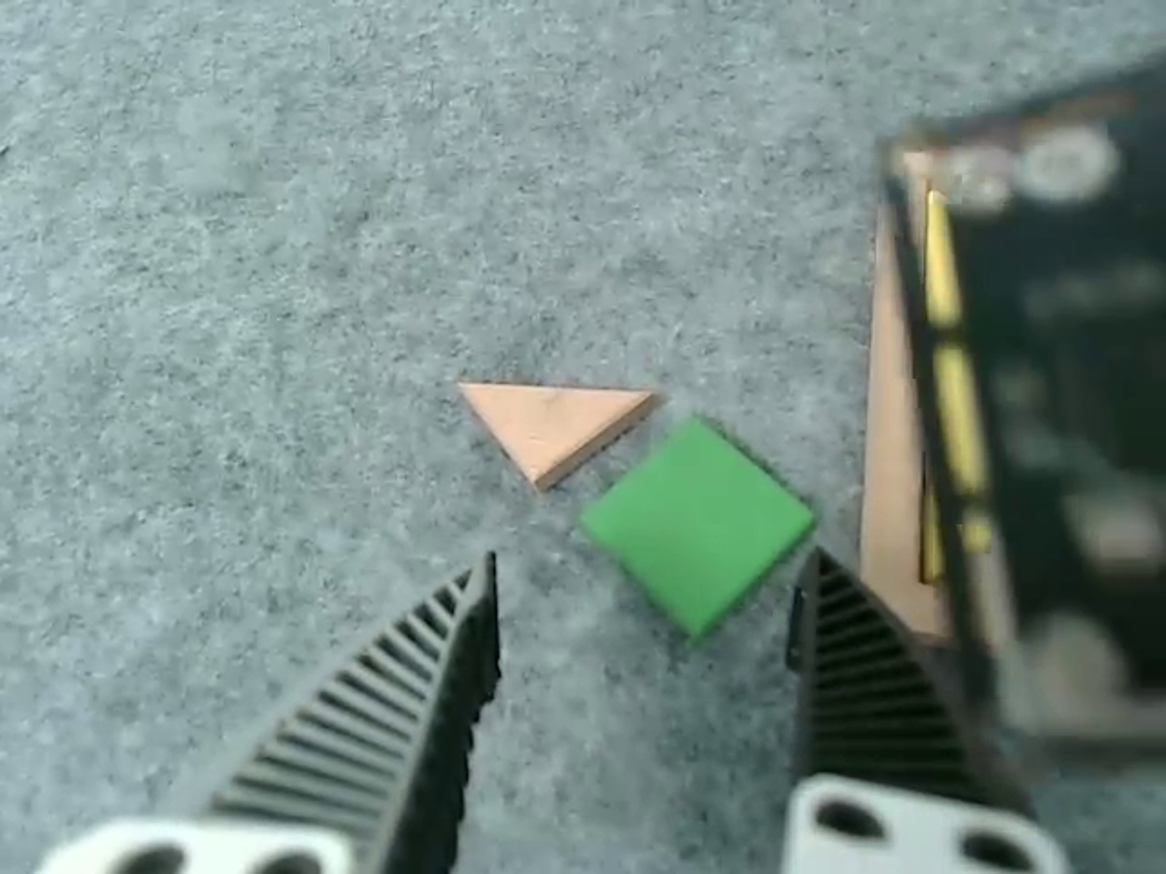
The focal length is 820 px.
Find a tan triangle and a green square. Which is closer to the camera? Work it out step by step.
Tan triangle: pixel (552, 417), depth ~ 18.7 cm
Green square: pixel (696, 523), depth ~ 16.5 cm
Depths: 16.5 < 18.7
Closer: green square
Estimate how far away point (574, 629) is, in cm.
17.3
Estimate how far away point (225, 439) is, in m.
0.213
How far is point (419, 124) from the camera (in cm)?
24.6
